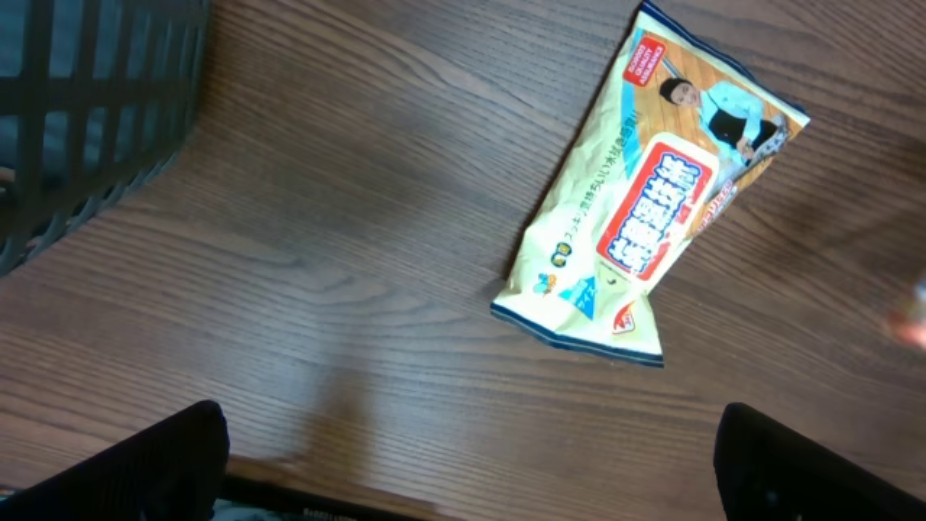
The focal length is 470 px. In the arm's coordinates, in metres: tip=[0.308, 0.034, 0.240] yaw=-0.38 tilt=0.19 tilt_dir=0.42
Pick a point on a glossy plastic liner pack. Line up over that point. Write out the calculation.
Glossy plastic liner pack: at (686, 130)
Going straight down, the gripper lands at: (417, 198)
Gap right in the picture ≈ 0.173 m
Gap up in the picture ≈ 0.049 m
Picture right, in the arm's axes = (cos(yaw), sin(yaw)) = (cos(-0.38), sin(-0.38)) = (0.929, -0.371)
Picture up, in the arm's axes = (-sin(yaw), cos(yaw)) = (0.371, 0.929)
Move = gap right · picture right + gap up · picture up = 0.173 · (0.929, -0.371) + 0.049 · (0.371, 0.929) = (0.179, -0.019) m
New position = tip + move = (0.308, 0.034) + (0.179, -0.019) = (0.487, 0.015) m
Distance to move = √(0.179² + (-0.019)²) = 0.180 m
Lined up before the move (within 0.02 m)? 0.180 ≥ 0.02, so no
